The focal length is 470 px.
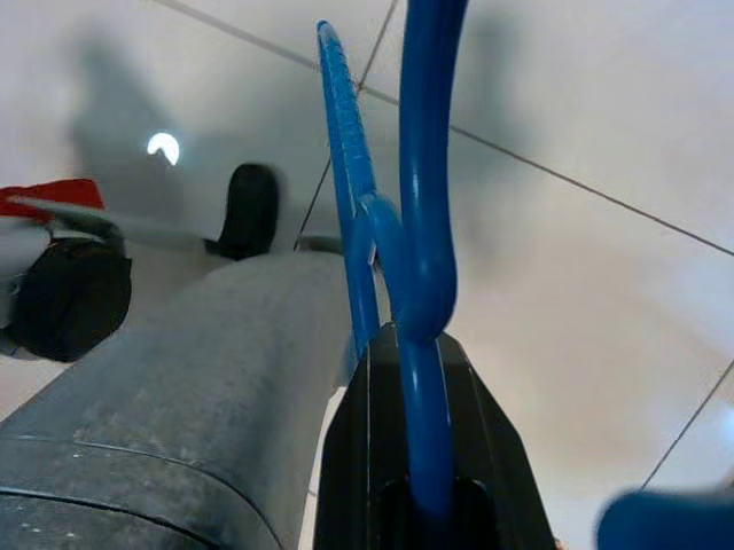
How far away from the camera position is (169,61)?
1.932ft

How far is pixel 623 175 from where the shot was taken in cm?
55.7

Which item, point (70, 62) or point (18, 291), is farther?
point (70, 62)

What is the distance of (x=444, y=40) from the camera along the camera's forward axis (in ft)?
0.19

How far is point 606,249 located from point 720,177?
15.1 cm

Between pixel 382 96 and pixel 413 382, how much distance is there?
0.54 m

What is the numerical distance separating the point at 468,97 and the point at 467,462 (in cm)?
55.4

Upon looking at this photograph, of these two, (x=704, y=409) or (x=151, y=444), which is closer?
(x=151, y=444)

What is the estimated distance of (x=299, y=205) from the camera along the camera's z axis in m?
0.61

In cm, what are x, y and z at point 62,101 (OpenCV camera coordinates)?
(-40.4, -21.9, 60.9)

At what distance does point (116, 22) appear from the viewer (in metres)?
0.58

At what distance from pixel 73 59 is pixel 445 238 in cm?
71.0

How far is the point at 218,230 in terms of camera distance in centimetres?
62.8

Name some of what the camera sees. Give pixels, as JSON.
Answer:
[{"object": "blue plastic hanger", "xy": [419, 228]}]

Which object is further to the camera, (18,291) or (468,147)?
(468,147)

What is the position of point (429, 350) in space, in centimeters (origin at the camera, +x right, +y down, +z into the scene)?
(1.0, 1.3, 7.0)

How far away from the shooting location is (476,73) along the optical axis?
0.55 meters

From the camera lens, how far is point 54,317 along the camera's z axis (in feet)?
0.86
